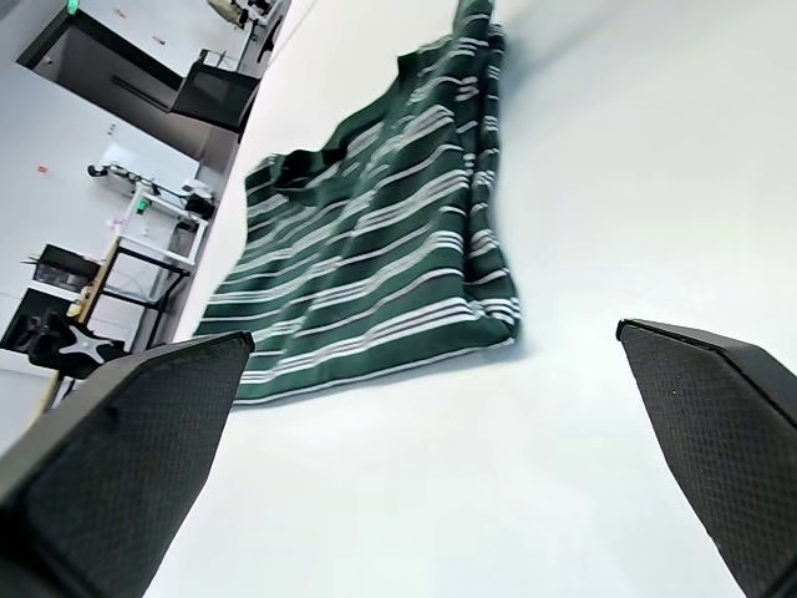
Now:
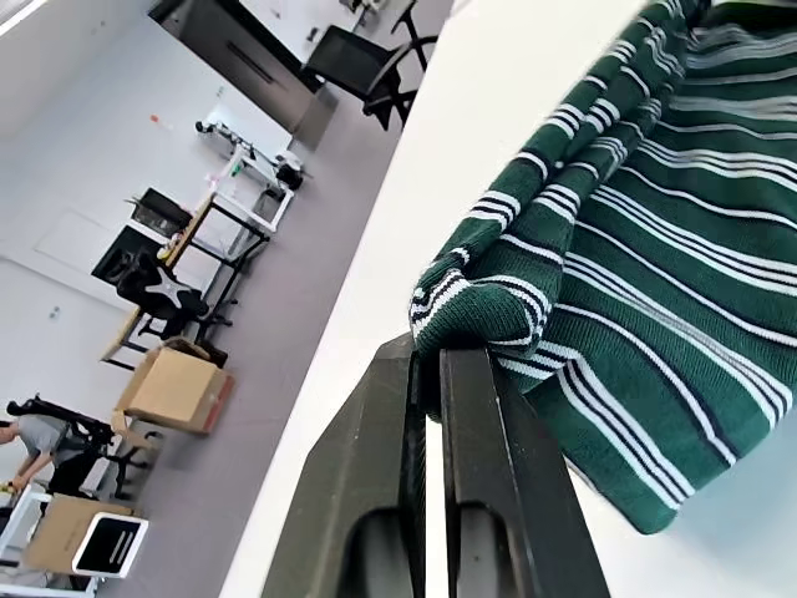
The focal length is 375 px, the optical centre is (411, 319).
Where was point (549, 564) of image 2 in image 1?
on the gripper
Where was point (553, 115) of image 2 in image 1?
moved
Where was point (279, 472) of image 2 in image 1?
hidden
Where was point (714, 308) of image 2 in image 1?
moved
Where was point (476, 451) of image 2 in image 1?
on the gripper
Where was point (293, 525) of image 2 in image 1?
on the gripper
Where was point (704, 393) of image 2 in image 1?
moved
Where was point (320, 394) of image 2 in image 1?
hidden
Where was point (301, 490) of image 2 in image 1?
on the gripper
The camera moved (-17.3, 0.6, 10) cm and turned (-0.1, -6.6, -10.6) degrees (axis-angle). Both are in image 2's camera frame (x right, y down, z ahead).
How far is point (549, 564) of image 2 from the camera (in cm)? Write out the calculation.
Match in image 1: it moves with the camera, so can't triangulate
Depth ≈ 4.7 cm
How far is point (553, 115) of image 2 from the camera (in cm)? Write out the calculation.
Match in image 1: it moved, so can't triangulate
Depth ≈ 12.8 cm
